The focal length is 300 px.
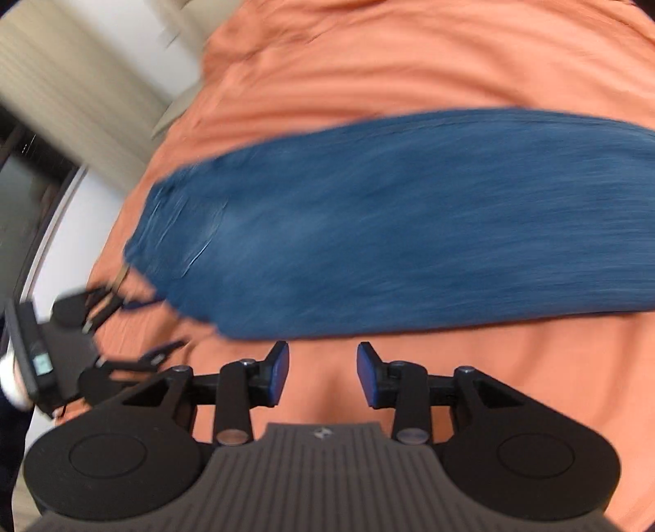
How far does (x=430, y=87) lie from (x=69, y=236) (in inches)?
59.67

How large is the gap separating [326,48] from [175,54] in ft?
4.110

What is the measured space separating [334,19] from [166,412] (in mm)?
849

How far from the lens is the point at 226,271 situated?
31.7 centimetres

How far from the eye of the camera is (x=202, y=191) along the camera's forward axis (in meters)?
0.414

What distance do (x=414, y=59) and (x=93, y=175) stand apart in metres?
1.537

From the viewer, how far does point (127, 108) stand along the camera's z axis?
46.68 inches

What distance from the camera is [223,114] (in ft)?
1.869

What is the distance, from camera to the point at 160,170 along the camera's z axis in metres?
0.612

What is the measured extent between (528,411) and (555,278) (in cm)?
18.2

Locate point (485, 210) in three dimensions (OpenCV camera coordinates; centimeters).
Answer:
(13.9, -5.6, 23.5)

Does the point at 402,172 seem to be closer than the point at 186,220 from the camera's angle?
Yes

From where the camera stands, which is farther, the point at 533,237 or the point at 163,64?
the point at 163,64

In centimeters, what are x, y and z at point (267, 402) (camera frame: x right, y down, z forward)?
(-1.8, 4.1, 9.3)

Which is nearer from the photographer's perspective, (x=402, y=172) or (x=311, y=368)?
(x=311, y=368)

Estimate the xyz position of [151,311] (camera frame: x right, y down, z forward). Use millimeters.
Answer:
(-239, 51, 382)

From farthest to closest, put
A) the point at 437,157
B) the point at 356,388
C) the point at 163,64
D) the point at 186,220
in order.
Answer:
the point at 163,64
the point at 186,220
the point at 437,157
the point at 356,388

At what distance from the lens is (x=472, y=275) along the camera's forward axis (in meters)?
0.222

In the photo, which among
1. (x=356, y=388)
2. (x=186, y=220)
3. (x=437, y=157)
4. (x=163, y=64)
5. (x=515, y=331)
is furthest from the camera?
(x=163, y=64)

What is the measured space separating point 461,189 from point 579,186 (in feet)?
0.385

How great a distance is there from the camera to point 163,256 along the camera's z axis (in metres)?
0.394

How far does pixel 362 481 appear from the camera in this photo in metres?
0.044

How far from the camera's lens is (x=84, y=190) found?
1138 mm
